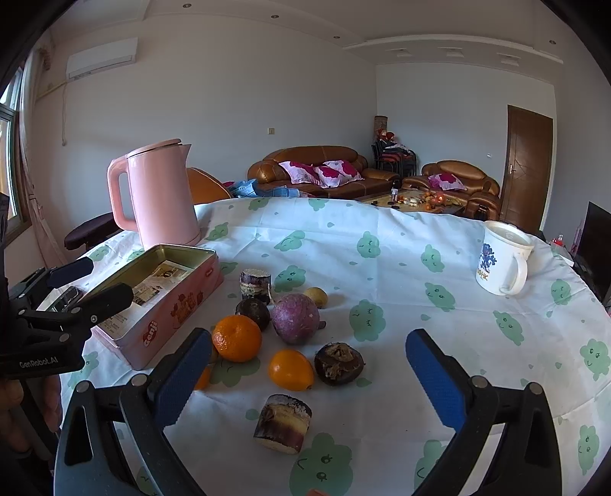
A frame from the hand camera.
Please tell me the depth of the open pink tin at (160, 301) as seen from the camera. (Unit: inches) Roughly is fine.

Around 9 inches.

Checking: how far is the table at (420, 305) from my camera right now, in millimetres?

274 millimetres from the camera.

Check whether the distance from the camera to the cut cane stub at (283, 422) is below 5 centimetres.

no

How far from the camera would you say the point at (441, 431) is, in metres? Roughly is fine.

0.13 metres from the camera.

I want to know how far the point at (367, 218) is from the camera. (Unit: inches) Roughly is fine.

The camera is 17 inches from the point at (367, 218).

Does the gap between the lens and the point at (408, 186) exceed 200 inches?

no

